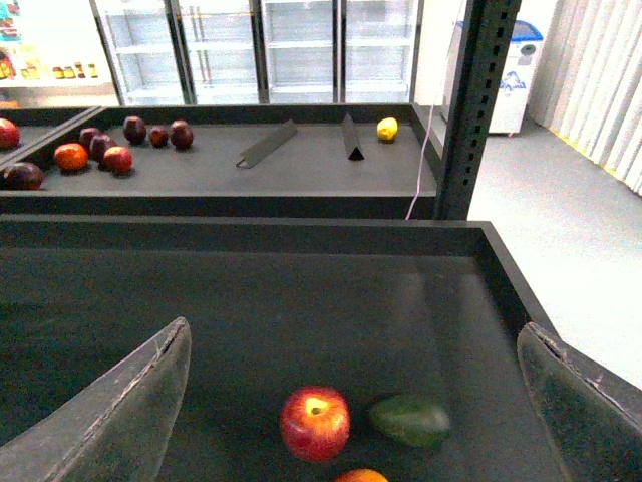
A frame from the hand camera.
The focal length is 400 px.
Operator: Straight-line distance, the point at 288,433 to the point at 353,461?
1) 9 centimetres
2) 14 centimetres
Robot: 1
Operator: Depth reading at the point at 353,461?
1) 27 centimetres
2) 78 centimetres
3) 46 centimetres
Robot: 3
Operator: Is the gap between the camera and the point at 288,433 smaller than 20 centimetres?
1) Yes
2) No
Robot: 2
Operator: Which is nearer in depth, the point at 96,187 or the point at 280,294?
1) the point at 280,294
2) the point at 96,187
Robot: 1
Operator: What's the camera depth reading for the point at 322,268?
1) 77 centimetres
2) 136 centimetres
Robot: 1
